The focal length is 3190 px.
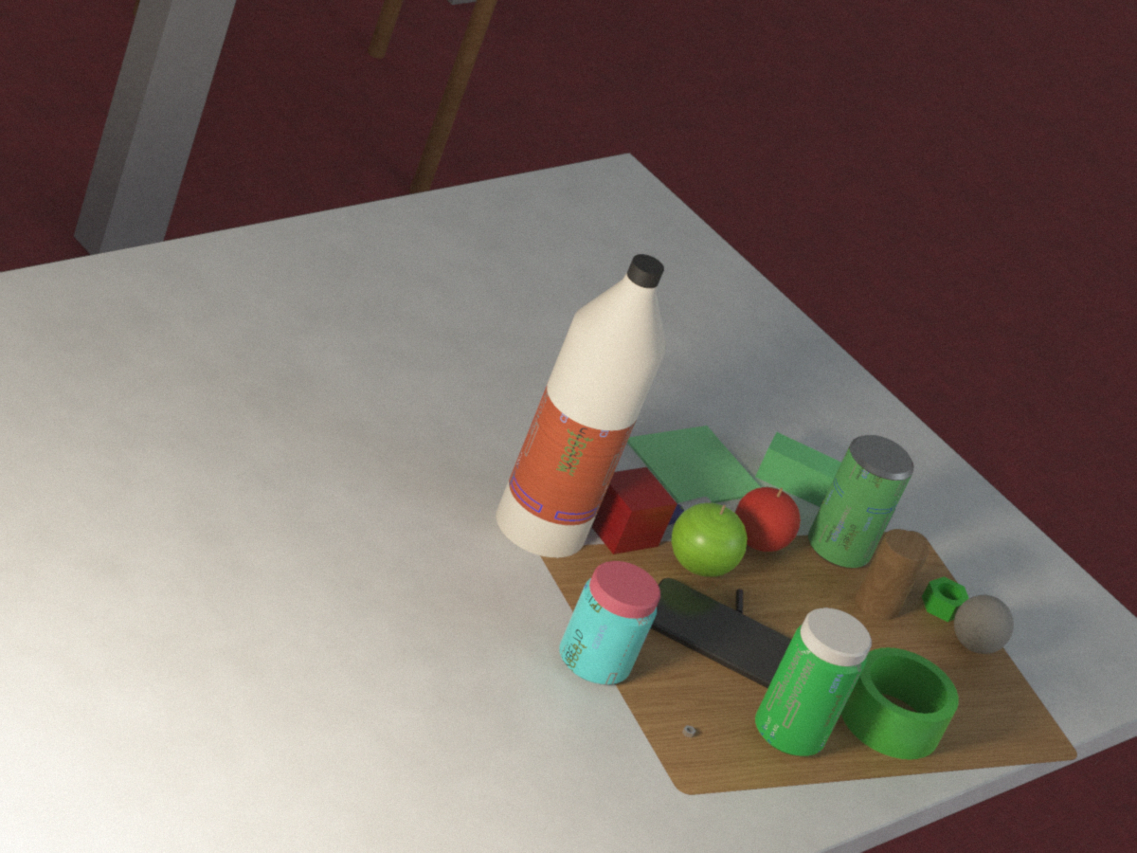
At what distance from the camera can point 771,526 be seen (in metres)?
3.053

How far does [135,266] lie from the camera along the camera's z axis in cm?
312.8

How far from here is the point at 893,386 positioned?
4.762m

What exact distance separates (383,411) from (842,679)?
1.806ft

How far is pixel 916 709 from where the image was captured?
297.0cm

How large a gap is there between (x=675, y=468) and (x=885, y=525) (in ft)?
0.709

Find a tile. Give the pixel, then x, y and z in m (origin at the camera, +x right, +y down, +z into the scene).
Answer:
[694, 464], at (0.124, 0.038, 3.163)

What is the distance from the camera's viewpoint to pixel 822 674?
9.184ft

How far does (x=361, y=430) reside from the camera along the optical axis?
9.964ft

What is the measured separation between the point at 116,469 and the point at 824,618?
64.9 centimetres

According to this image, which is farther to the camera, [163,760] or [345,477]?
[345,477]

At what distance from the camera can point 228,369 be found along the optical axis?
304.6 cm

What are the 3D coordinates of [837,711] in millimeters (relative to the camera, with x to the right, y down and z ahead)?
(238, 253, 2835)

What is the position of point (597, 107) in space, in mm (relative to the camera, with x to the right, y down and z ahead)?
(46, -513, 5134)

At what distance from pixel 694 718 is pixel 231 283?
67.2 centimetres

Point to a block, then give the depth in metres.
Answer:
(798, 469), 3.168 metres

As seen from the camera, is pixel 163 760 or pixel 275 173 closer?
pixel 163 760

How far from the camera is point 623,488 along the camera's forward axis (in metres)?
3.004

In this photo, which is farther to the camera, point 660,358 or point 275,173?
point 275,173
